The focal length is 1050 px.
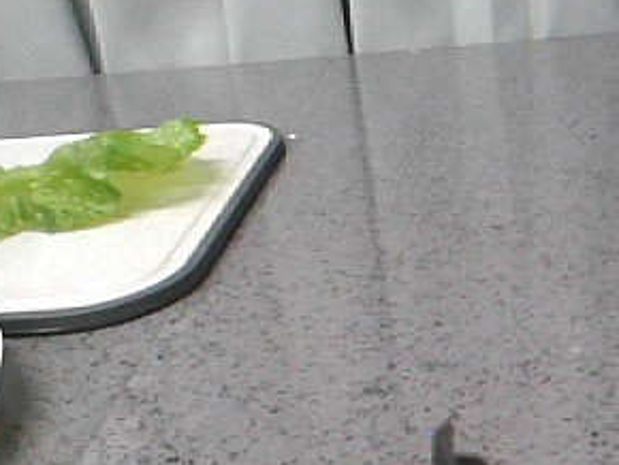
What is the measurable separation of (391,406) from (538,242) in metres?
0.130

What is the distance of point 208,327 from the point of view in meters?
0.387

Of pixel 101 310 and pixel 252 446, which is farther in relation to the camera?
pixel 101 310

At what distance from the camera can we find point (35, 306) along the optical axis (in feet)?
1.332

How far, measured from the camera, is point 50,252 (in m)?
0.460

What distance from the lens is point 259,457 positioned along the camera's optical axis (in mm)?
302

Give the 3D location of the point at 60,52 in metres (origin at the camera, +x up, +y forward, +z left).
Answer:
(0.136, 0.823, 0.186)

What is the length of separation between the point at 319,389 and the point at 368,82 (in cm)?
39.6

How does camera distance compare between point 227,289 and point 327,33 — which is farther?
point 327,33

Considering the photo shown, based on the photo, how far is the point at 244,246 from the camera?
456 mm

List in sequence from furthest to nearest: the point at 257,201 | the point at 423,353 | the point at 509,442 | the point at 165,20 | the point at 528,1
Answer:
the point at 165,20, the point at 528,1, the point at 257,201, the point at 423,353, the point at 509,442

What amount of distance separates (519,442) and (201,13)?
0.580 meters

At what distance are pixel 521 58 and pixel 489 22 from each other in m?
0.064

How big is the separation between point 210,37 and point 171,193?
32.7 centimetres

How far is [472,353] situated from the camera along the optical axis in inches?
13.38

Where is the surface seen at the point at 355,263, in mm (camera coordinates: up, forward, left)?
(-12, 422, -18)

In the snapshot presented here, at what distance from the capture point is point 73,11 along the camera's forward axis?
816 mm

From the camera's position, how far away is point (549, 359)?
0.328 metres

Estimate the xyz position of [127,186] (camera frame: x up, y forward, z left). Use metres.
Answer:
(0.022, 0.526, 0.089)

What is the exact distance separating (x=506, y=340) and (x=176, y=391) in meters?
0.110

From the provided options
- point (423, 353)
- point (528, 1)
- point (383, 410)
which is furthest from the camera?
point (528, 1)

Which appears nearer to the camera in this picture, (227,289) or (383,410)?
(383,410)

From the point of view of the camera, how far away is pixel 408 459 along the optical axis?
289 mm
